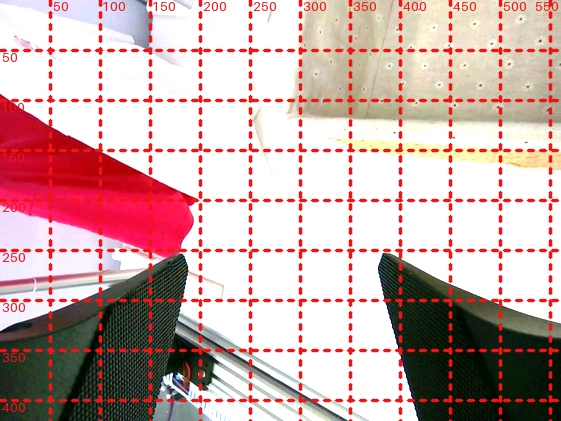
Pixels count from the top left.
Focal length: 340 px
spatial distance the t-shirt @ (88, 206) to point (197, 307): 35 cm
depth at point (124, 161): 38 cm
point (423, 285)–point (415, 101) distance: 41 cm
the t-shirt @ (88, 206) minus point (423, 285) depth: 31 cm
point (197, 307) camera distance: 69 cm
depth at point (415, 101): 45 cm
